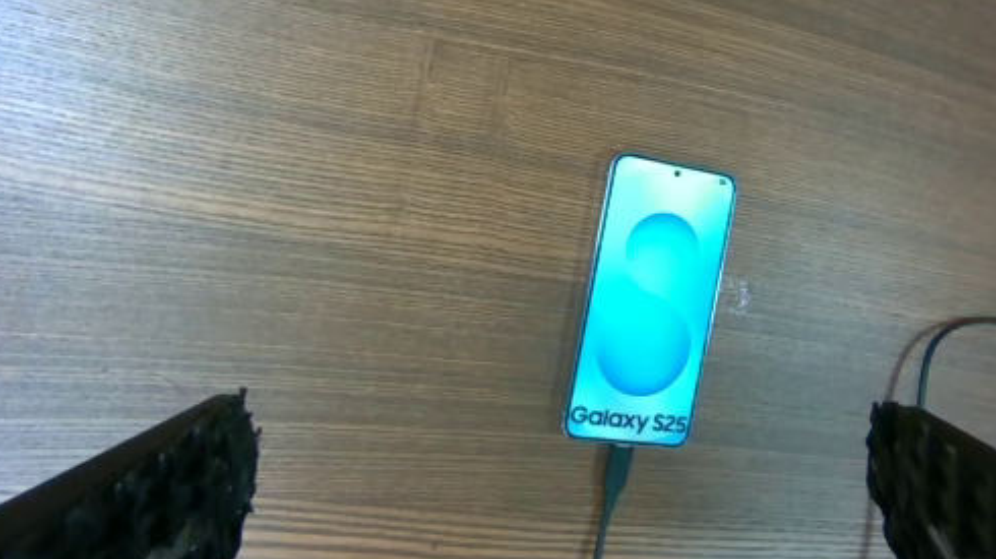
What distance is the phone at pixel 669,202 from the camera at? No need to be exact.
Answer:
about 13in
